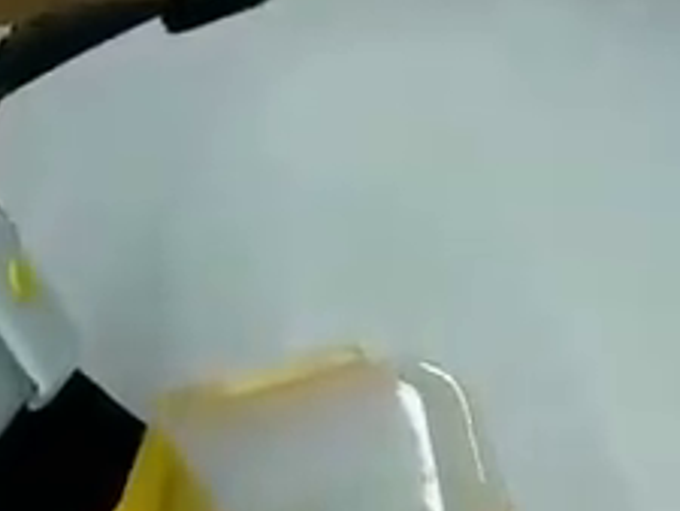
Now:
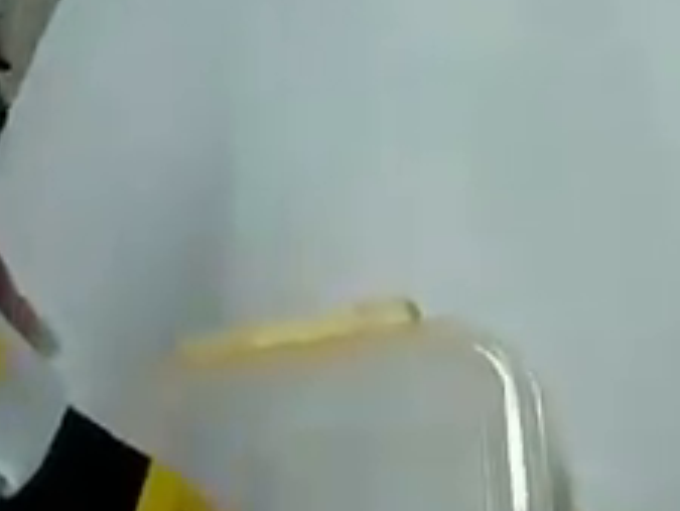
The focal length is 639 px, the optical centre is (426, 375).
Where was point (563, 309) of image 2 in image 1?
[478, 355]
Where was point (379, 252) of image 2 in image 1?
[307, 331]
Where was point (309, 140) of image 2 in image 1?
[232, 245]
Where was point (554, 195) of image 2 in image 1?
[456, 263]
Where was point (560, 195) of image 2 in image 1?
[461, 262]
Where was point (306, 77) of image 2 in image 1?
[224, 192]
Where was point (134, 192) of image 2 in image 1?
[71, 306]
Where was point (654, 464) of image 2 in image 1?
[582, 469]
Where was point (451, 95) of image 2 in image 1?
[356, 193]
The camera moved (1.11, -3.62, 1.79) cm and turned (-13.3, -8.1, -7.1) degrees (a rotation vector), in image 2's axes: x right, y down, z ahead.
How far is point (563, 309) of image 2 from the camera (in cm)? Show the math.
In image 1: (478, 355)
Lens distortion: small
Without the rotation = (478, 355) rotated by (13.3, 8.1, 7.1) degrees = (586, 214)
Disparity in y = 214 - 309 = -95 px
Pixels from centre = 214 - 375 = -161 px
Depth = (focal length * move down - pixels from centre * move ahead) / disparity = (639 * (-3.62) - (-161) * 1.79) / (-95) = (-2313.18 - (-288.19)) / (-95) = -2024.99 / (-95) = 21.3 cm
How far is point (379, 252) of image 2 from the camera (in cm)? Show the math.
In image 1: (307, 331)
Lens distortion: small
Without the rotation = (307, 331) rotated by (13.3, 8.1, 7.1) degrees = (411, 169)
Disparity in y = 169 - 252 = -83 px
Pixels from centre = 169 - 375 = -206 px
Depth = (focal length * move down - pixels from centre * move ahead) / disparity = (639 * (-3.62) - (-206) * 1.79) / (-83) = (-2313.18 - (-368.74)) / (-83) = -1944.44 / (-83) = 23.4 cm
